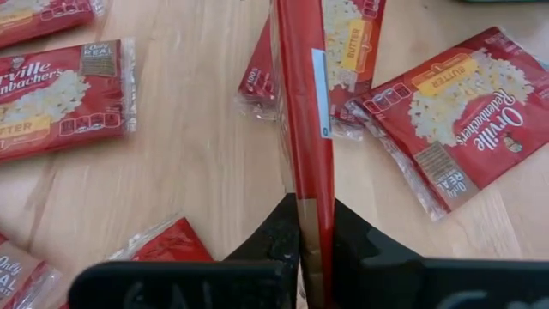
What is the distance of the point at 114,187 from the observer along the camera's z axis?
19.8cm

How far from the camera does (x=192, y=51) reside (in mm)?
251

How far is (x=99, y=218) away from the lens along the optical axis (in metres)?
0.189

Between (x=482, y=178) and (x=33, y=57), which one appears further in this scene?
(x=33, y=57)

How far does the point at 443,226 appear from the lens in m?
0.190

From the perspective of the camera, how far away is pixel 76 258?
7.01 inches

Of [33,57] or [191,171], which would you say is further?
[33,57]

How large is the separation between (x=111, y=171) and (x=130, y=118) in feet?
0.136

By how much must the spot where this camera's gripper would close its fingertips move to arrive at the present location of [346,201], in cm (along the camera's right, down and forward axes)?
(4.0, 1.4, 8.7)

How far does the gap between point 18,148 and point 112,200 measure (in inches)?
2.96

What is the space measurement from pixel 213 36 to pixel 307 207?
23.5cm

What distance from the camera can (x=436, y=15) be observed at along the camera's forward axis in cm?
27.6

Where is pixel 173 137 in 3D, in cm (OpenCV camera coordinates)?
(-8.0, -1.4, 21.5)

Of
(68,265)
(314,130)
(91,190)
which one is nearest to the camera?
(314,130)

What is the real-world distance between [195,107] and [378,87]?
15.1 centimetres

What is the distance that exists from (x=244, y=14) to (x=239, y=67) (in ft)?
0.223

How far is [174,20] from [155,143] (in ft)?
0.441

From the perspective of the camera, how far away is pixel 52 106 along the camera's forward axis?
8.09 inches

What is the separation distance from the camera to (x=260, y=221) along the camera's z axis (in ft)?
0.623

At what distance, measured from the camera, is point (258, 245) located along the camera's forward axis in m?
0.064

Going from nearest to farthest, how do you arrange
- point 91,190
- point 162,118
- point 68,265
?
point 68,265 → point 91,190 → point 162,118

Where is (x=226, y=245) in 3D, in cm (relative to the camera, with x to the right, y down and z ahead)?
(-3.3, 6.0, 18.3)

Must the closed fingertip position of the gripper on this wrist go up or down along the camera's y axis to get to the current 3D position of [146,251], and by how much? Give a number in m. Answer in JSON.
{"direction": "down", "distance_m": 0.041}

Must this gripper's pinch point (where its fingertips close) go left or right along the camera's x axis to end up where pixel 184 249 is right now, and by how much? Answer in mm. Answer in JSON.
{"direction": "left", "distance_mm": 68}

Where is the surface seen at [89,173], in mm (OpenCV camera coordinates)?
(-137, 13, 202)

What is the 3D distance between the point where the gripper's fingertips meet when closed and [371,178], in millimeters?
112

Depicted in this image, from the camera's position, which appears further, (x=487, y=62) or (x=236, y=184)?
(x=487, y=62)
